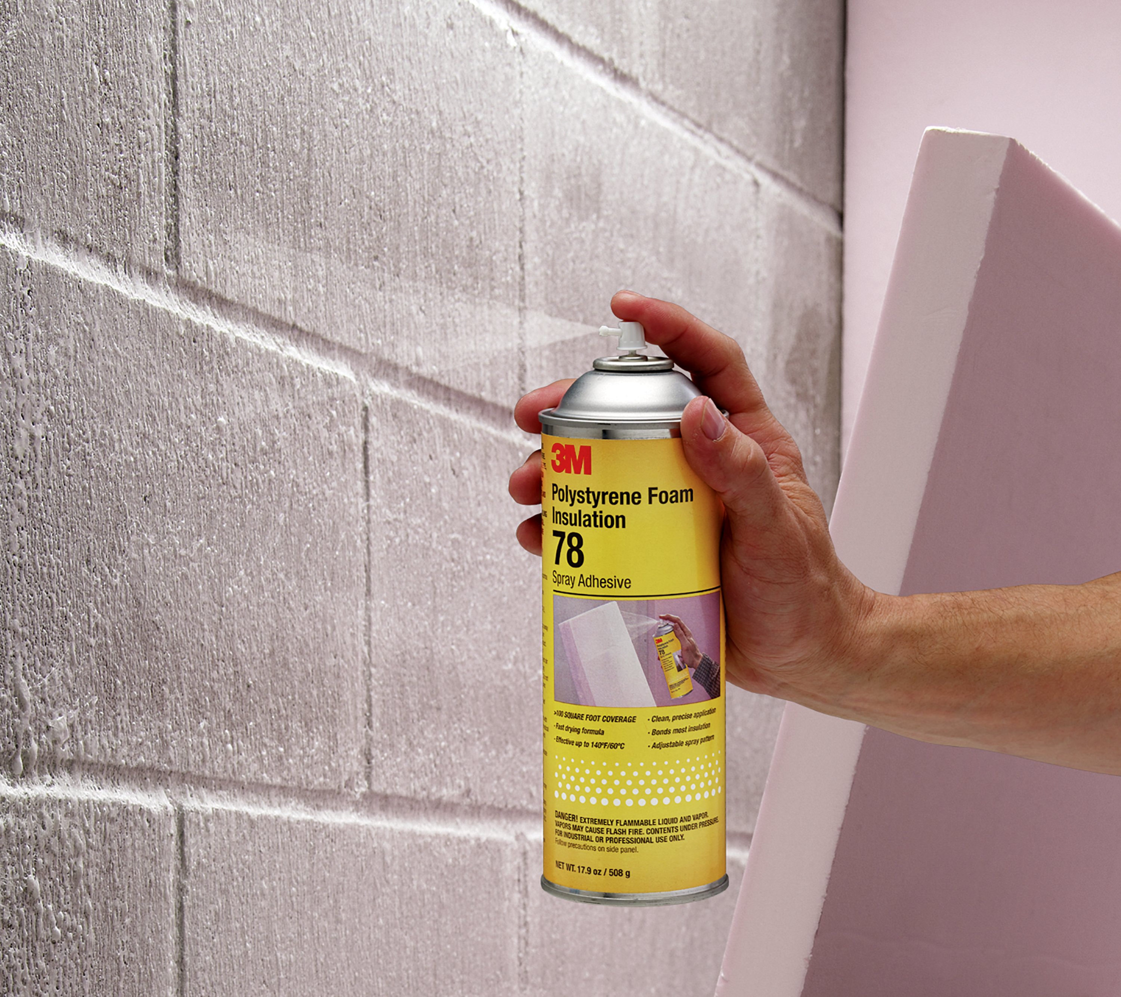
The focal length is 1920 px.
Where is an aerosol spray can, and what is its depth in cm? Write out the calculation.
Position in the image: (608, 645)
Edge pixels: (621, 326), (639, 901)
Apparent size = sqrt((639 - 621)^2 + (901 - 326)^2) = 575 px
True size: about 20.8 cm
Depth = focal length * true size / apparent size = 1920 * 20.8 / 575 = 69.5 cm
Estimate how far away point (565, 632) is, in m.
0.702
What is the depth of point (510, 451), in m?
0.996
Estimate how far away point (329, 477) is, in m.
0.847
